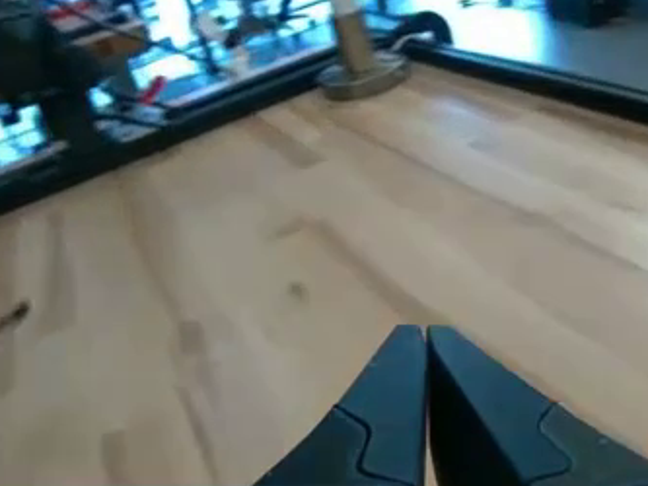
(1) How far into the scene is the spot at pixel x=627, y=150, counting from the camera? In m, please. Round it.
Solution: 0.42 m.
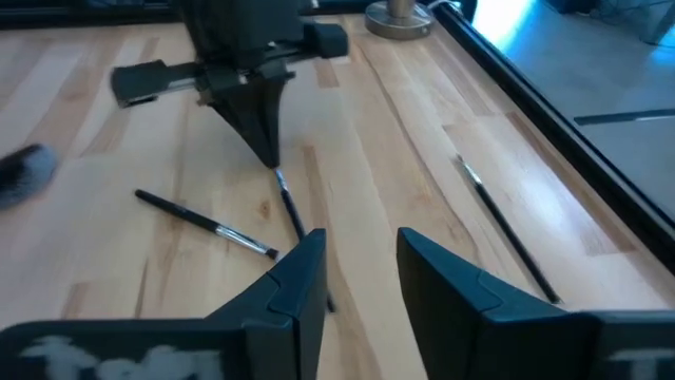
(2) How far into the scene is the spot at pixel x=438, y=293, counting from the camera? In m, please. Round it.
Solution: 0.07 m.
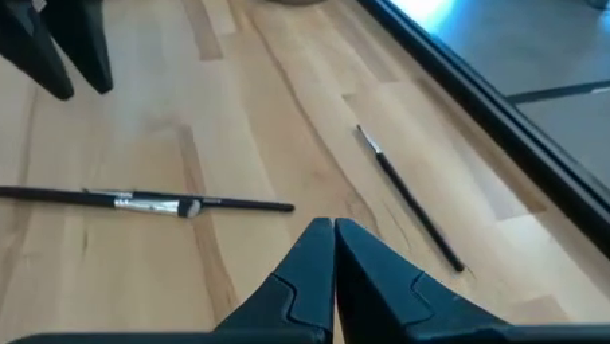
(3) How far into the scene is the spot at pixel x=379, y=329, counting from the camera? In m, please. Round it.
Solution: 0.07 m.
